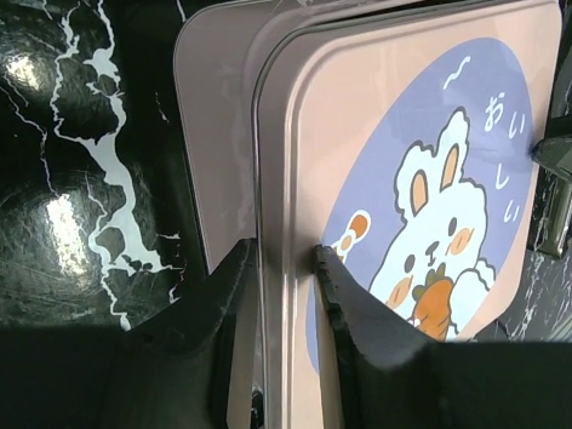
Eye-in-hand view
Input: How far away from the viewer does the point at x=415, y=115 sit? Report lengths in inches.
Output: 6.4 in
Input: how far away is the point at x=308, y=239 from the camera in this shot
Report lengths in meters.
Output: 0.147 m
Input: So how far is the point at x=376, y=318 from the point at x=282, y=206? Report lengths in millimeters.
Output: 58 mm
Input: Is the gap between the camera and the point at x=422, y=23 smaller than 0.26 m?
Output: yes
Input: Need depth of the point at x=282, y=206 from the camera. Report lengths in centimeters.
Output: 13.6 cm
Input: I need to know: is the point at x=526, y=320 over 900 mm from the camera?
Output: no
